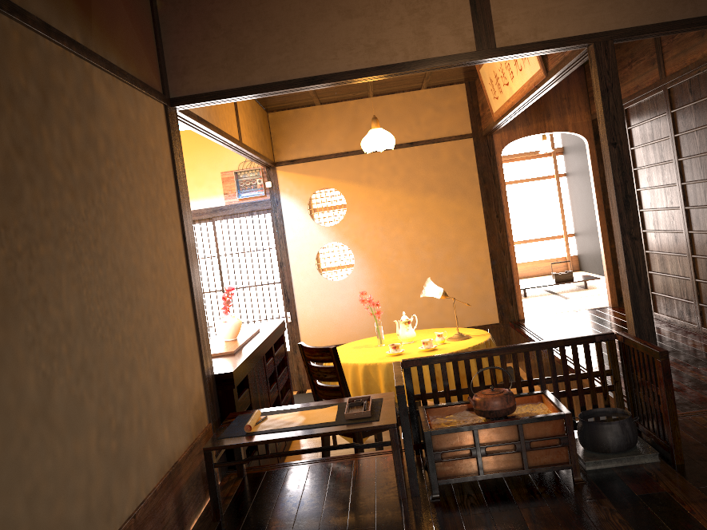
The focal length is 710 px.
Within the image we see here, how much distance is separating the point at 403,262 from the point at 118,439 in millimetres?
5313

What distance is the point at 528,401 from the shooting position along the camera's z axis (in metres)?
3.49

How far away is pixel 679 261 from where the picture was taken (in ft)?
19.4

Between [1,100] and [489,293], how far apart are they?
6.19m

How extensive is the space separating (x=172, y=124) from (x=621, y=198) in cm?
239

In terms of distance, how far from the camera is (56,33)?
7.86 feet

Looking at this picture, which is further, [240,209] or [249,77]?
[240,209]

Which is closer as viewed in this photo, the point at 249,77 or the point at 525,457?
the point at 525,457

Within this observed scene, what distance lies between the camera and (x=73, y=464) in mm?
2177

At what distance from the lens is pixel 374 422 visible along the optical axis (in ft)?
10.6

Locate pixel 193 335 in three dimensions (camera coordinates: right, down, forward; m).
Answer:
(-0.83, 0.36, 3.67)

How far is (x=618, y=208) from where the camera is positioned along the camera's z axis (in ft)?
12.1

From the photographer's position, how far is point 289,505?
10.8ft

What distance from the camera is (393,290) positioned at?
7659mm

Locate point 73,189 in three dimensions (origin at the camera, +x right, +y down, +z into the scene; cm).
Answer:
(-97, -26, 242)

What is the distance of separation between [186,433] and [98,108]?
5.06ft

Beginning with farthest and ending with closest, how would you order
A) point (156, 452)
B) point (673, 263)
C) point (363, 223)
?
1. point (363, 223)
2. point (673, 263)
3. point (156, 452)

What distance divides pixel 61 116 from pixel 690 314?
17.1 feet

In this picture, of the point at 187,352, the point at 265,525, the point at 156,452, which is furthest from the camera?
the point at 187,352

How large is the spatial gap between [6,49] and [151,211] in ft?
4.06

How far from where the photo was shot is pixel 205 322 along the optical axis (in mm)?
3884

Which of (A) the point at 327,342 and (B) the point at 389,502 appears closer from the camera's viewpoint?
(B) the point at 389,502

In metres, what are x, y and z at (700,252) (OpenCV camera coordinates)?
(2.67, -0.10, 5.50)
